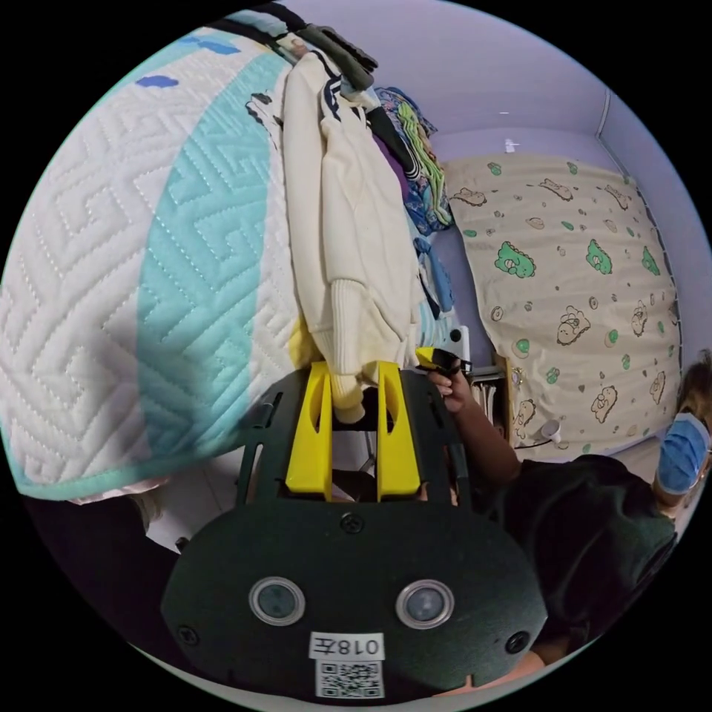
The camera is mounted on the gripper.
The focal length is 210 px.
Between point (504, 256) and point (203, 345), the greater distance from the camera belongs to point (504, 256).
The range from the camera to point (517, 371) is 40.1 inches.
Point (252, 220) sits 3.8 inches from the camera.
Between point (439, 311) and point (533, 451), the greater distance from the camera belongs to point (533, 451).
